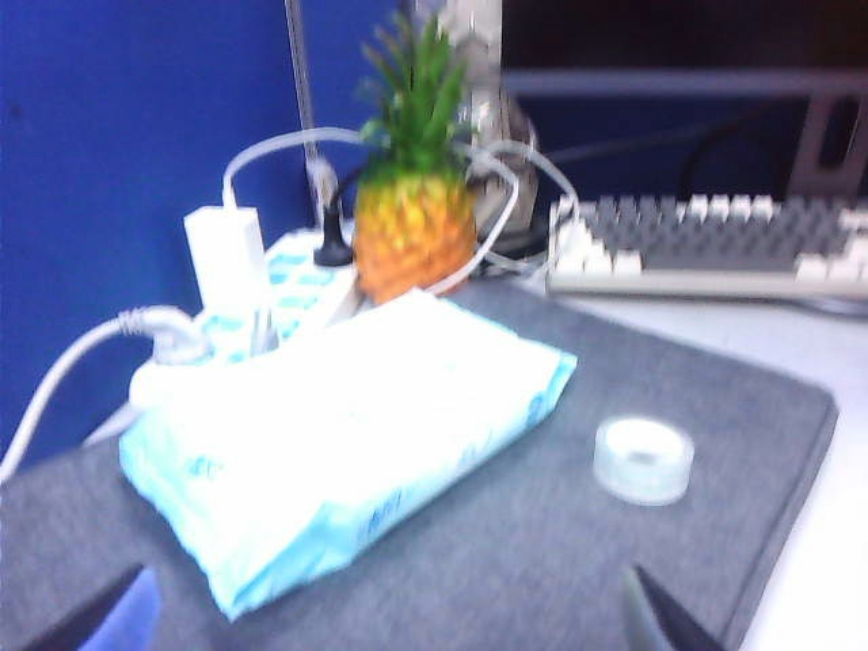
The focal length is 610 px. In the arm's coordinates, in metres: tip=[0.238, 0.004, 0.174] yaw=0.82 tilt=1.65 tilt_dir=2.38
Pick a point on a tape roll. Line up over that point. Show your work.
Tape roll: pixel (644, 460)
Where the gripper would land: below the picture
Gap right in the picture ≈ 0.101 m
Gap up in the picture ≈ 0.179 m
Picture right, in the arm's axes = (cos(yaw), sin(yaw)) = (cos(0.82), sin(0.82)) = (0.682, 0.731)
Picture up, in the arm's axes = (-sin(yaw), cos(yaw)) = (-0.731, 0.682)
Move = gap right × picture right + gap up × picture up = 0.101 × (0.682, 0.731) + 0.179 × (-0.731, 0.682) = (-0.062, 0.196) m
Goal = tip + move = (0.238, 0.004) + (-0.062, 0.196) = (0.176, 0.200) m
Length of the move = √((-0.062)² + 0.196²) = 0.206 m
Lined up before the move (within 0.02 m)? 0.206 ≥ 0.02, so no
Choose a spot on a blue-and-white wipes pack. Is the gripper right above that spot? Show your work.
Blue-and-white wipes pack: pixel (339, 440)
Where the gripper would land: below the picture
Gap right in the picture ≈ -0.042 m
Gap up in the picture ≈ 0.154 m
Picture right, in the arm's axes = (cos(yaw), sin(yaw)) = (cos(0.82), sin(0.82)) = (0.682, 0.731)
Picture up, in the arm's axes = (-sin(yaw), cos(yaw)) = (-0.731, 0.682)
Move = gap right × picture right + gap up × picture up = -0.042 × (0.682, 0.731) + 0.154 × (-0.731, 0.682) = (-0.141, 0.074) m
Goal = tip + move = (0.238, 0.004) + (-0.141, 0.074) = (0.097, 0.078) m
Length of the move = √((-0.141)² + 0.074²) = 0.159 m
Lined up (within 0.02 m)? 0.159 ≥ 0.02, so no
